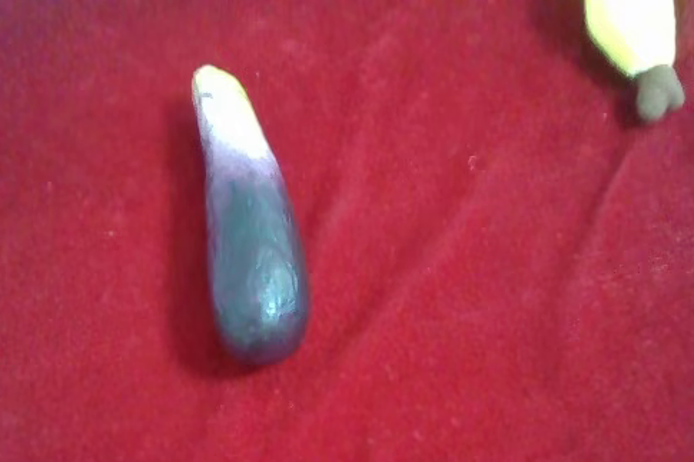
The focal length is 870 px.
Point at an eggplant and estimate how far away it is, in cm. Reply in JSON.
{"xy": [255, 259], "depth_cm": 35.7}
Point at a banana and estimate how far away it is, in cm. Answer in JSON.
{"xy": [634, 30], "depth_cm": 43.9}
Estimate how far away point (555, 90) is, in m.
0.456
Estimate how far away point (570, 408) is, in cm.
37.6
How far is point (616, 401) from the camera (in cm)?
37.8
